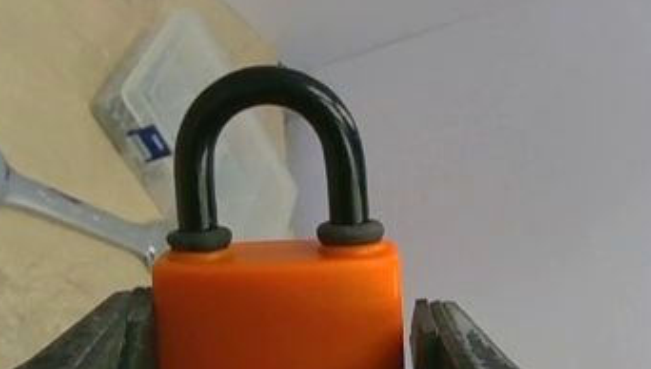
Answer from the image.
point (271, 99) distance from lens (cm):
13.5
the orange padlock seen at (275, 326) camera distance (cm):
12.7
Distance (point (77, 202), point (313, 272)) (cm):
43.3
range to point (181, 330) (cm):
12.9
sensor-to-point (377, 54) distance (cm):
92.9
